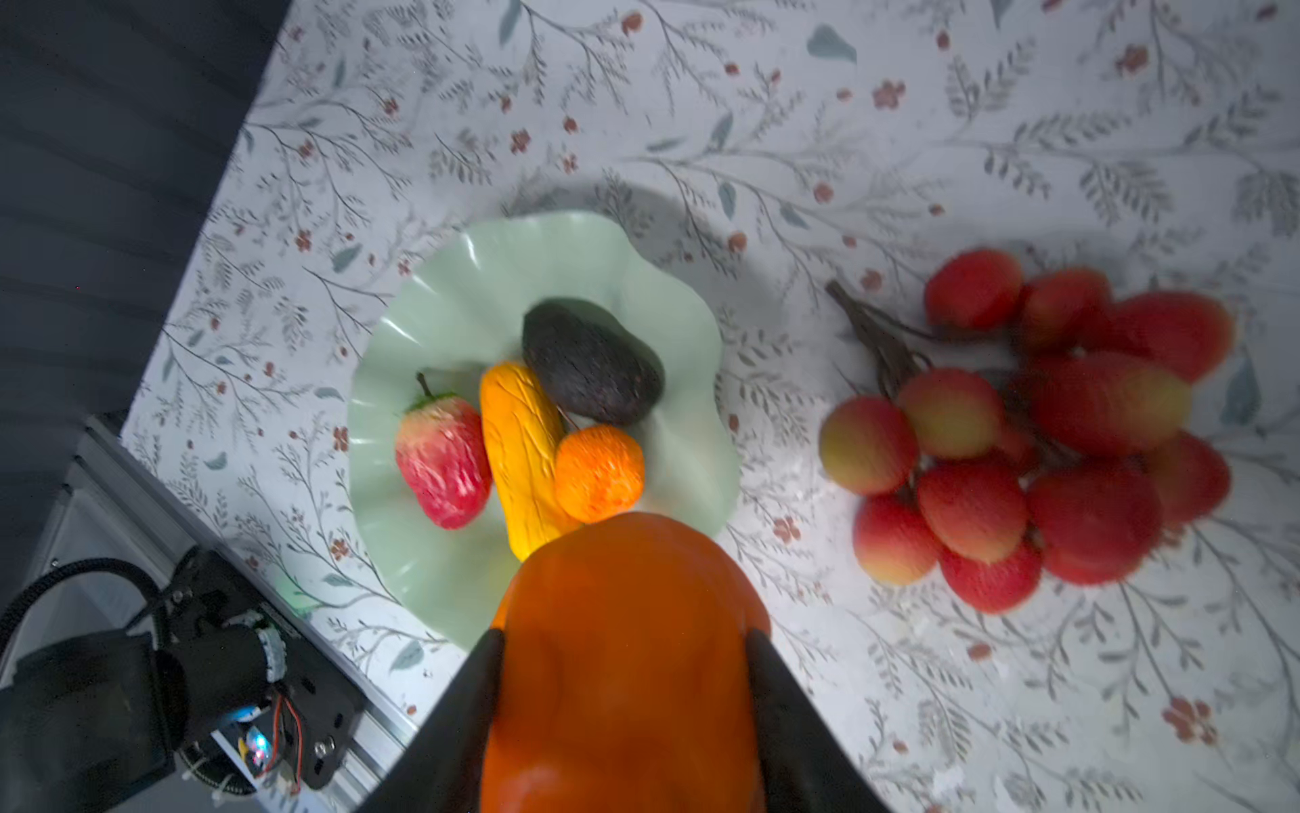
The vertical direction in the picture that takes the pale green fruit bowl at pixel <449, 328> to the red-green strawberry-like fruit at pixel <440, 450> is down.
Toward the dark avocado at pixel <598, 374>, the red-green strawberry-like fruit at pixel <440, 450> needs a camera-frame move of 9 cm right, 4 cm up and 1 cm back.
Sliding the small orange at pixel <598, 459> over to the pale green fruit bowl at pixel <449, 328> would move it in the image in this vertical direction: up.
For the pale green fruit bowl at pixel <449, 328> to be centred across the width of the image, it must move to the right.
